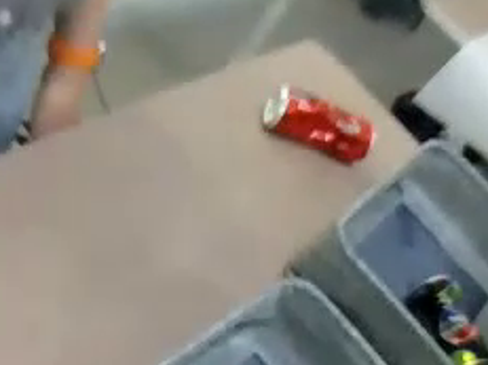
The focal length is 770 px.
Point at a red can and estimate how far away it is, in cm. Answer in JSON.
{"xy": [298, 114], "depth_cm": 86.1}
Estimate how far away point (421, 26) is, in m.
3.384
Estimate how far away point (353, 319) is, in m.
0.733
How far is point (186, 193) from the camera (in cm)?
77.2
